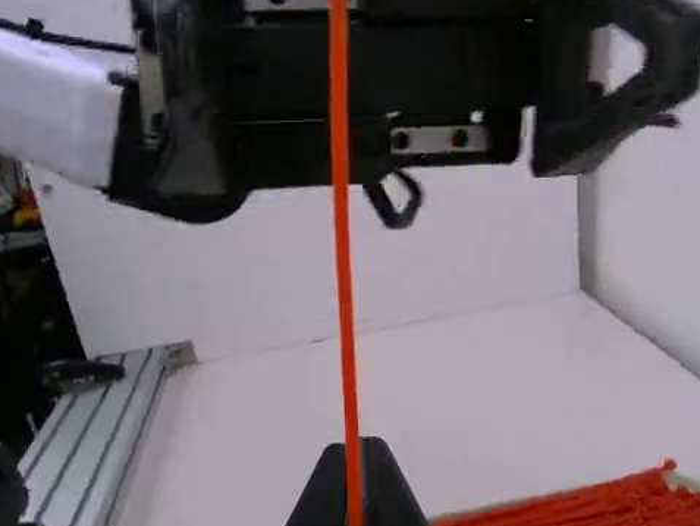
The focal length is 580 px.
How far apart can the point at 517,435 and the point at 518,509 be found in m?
0.12

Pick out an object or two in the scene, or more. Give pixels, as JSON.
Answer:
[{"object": "tie", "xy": [344, 268]}]

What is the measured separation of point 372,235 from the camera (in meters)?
0.85

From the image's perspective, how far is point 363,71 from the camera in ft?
0.57

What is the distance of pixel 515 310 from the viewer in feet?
2.92

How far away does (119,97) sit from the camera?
24.2cm

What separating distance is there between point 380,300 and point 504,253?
7.99 inches

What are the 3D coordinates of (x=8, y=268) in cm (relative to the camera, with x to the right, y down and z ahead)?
(-100.4, 1.5, 168.3)

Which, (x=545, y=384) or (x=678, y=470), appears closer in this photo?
(x=678, y=470)

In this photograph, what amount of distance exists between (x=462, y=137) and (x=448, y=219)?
67.5 centimetres

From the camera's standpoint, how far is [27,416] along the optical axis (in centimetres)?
153.8

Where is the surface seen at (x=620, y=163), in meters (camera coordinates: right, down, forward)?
(0.374, -0.137, 0.792)

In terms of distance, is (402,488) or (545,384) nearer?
(402,488)

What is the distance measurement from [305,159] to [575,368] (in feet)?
2.10

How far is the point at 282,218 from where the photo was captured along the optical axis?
2.698 feet

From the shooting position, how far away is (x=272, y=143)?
17.2cm

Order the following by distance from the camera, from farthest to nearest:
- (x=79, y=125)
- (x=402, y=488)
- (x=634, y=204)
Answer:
(x=634, y=204) → (x=79, y=125) → (x=402, y=488)

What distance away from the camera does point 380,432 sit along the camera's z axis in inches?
25.78
